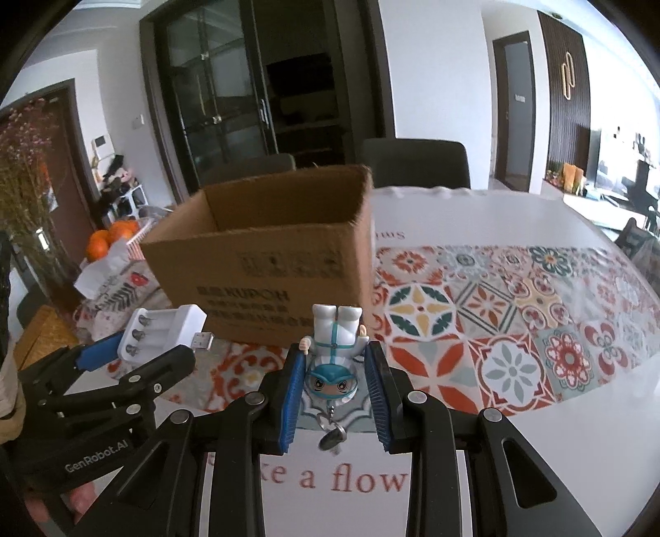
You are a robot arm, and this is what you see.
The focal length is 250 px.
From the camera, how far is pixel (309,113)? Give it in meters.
Roughly 2.71m
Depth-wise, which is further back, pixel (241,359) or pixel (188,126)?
Pixel (188,126)
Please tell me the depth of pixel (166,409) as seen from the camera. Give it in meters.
Roughly 0.22m
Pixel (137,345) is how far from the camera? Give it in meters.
Roughly 0.15m
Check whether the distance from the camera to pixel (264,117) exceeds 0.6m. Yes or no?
Yes
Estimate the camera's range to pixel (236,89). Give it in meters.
Roughly 1.16m
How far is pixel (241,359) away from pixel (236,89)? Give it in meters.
Roughly 1.66m
